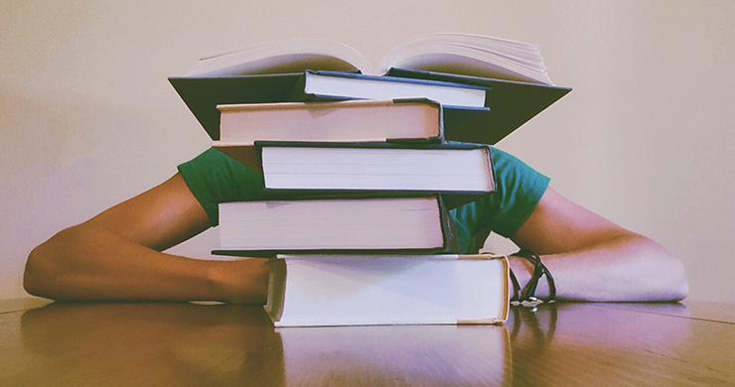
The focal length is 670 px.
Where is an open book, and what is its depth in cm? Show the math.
Pixel: (404, 72)
Edges: (169, 78), (568, 87)
Span in the image = sqrt((568 - 169)^2 + (87 - 78)^2) = 399 px
Real span ≈ 32.0 cm
Distance = focal length * real span / span in the image = 670 * 32.0 / 399 = 53.7 cm
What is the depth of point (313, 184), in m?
0.49
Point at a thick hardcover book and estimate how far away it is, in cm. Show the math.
Pixel: (387, 290)
Edges: (268, 292), (507, 288)
Span in the image = sqrt((507 - 268)^2 + (292 - 288)^2) = 239 px
Real span ≈ 17.8 cm
Distance = focal length * real span / span in the image = 670 * 17.8 / 239 = 49.9 cm
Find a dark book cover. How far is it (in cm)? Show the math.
Pixel: (455, 119)
Edges: (175, 89), (562, 95)
Span in the image = sqrt((562 - 175)^2 + (95 - 89)^2) = 387 px
Real span ≈ 32.4 cm
Distance = focal length * real span / span in the image = 670 * 32.4 / 387 = 56.1 cm
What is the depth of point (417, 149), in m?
0.50
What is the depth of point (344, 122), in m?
0.51
